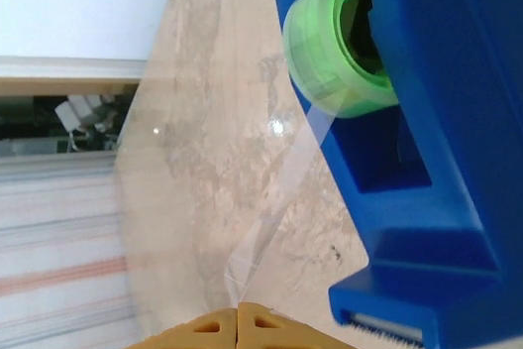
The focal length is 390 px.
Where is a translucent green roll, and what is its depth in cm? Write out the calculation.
Pixel: (334, 37)
Opposite edges: (286, 52), (369, 31)
Size in the image = √((369 − 286)² + (52 − 31)²) = 86 px
Physical size ≈ 2.4 cm
Depth = focal length × physical size / size in the image = 390 × 2.4 / 86 = 10.9 cm
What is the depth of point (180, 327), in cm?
7.9
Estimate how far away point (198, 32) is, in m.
0.38
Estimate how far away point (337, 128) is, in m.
0.13
